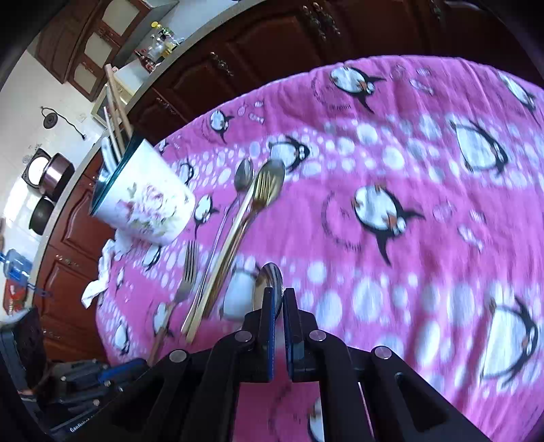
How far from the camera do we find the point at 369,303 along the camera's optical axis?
4.18 inches

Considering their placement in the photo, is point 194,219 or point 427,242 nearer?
point 427,242

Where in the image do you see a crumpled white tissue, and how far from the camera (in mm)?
[102, 272], 304 mm

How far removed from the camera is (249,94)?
0.723 feet

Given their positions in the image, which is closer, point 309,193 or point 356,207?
point 356,207

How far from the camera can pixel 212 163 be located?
0.898 feet

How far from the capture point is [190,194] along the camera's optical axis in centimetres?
25.9

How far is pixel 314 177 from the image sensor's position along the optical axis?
6.70 inches

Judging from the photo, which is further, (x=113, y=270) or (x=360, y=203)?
(x=113, y=270)

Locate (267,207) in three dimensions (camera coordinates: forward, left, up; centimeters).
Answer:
(18.4, 0.6, 3.0)

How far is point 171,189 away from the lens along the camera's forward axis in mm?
223

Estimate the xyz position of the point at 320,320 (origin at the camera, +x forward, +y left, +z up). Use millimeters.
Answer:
(117, -28, -47)

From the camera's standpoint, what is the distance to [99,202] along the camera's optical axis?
16.1cm

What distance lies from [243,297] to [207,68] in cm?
90.4

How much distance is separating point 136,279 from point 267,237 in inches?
8.77

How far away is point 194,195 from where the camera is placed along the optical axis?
0.27 metres

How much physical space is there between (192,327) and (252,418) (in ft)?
0.31
